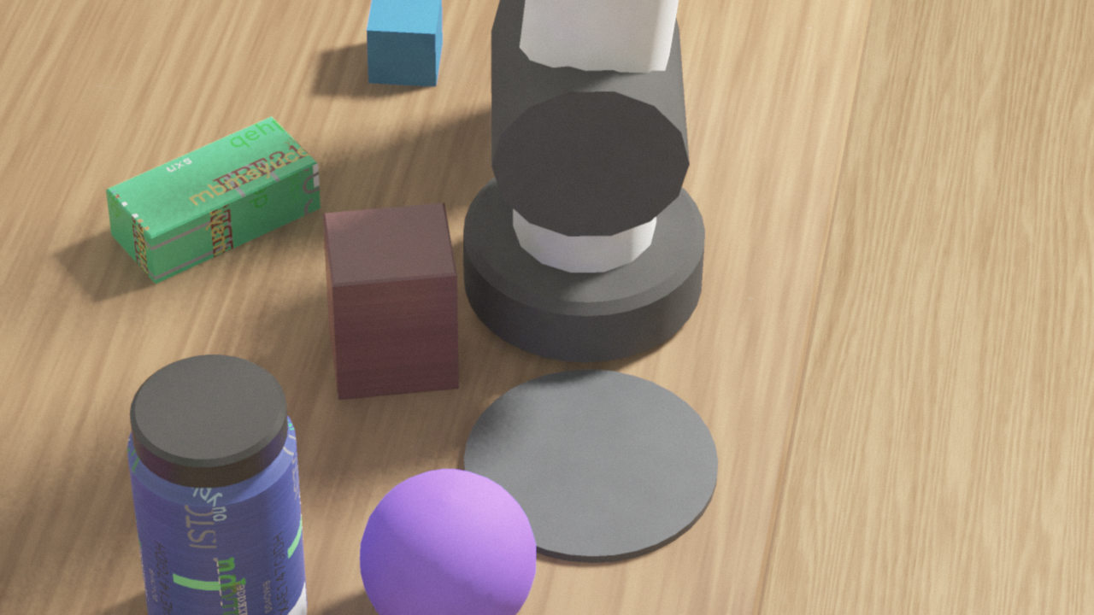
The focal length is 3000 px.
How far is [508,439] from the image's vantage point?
1.22 metres

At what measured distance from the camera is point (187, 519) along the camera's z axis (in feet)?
3.50

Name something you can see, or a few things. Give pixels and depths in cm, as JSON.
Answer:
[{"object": "block", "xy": [391, 301], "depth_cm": 119.9}, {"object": "cube", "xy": [404, 42], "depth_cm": 136.2}]

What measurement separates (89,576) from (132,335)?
0.13 metres

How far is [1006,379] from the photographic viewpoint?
2190 mm

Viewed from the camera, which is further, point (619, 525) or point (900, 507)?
point (900, 507)

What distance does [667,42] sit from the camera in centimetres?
117.7

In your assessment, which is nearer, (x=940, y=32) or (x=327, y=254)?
(x=327, y=254)

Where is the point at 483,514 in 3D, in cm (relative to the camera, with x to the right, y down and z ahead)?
(-2.3, 7.6, 110.7)

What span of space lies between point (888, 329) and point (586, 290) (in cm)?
102.1

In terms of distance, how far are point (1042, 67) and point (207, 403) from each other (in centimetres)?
149.1

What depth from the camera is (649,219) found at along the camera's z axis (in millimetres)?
1204

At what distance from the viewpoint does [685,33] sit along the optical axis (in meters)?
1.41

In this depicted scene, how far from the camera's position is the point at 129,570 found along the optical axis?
3.835ft

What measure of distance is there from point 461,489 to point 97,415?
0.633 feet

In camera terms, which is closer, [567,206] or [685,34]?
[567,206]

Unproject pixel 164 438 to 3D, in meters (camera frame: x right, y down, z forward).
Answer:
(-0.135, 0.046, 1.057)

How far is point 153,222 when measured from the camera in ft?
4.17
